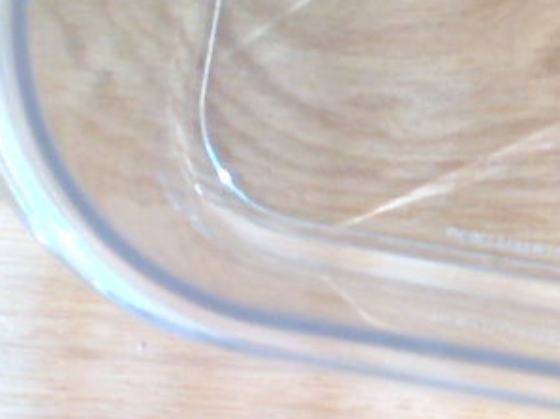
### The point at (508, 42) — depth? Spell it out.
Twenty-two centimetres.

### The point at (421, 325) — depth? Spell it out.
Twenty-two centimetres.

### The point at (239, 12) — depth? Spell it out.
Twenty-two centimetres.

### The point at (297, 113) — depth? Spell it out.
Twenty-two centimetres.

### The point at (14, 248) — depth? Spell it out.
Twenty-two centimetres.

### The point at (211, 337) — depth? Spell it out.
Twenty-two centimetres.

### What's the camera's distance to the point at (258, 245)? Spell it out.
Twenty-two centimetres.

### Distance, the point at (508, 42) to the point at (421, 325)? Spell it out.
Six centimetres.

